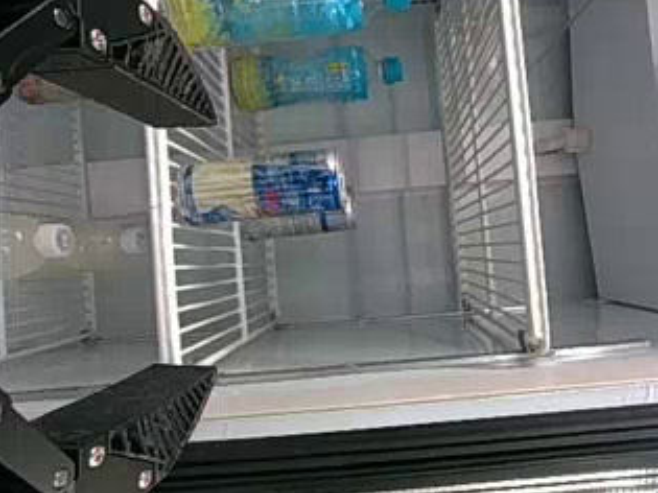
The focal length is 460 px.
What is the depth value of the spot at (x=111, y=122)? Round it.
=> About 73 cm
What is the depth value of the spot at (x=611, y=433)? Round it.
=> About 22 cm
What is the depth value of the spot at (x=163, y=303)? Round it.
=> About 36 cm
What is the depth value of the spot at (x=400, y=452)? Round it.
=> About 24 cm
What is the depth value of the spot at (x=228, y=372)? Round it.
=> About 41 cm
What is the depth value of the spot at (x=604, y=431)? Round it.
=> About 22 cm
